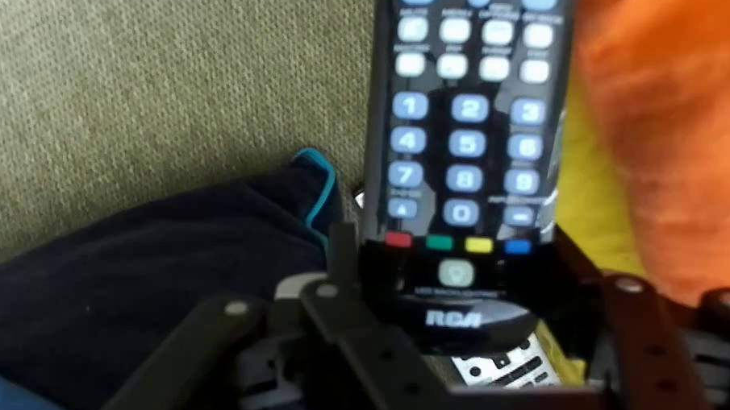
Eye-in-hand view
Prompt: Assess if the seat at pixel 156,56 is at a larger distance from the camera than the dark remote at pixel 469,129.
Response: Yes.

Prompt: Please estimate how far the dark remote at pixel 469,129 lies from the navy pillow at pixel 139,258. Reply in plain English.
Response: 149mm

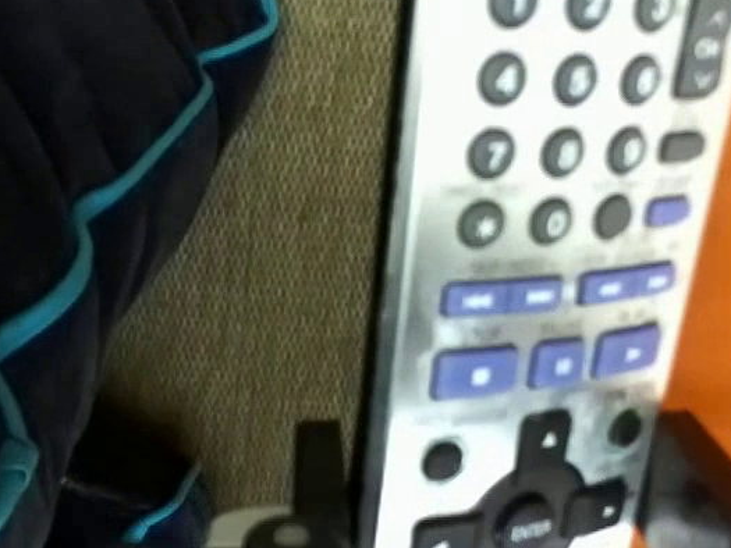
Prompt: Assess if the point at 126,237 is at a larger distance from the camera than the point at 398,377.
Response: Yes.

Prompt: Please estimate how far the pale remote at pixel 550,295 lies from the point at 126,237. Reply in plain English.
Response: 144mm

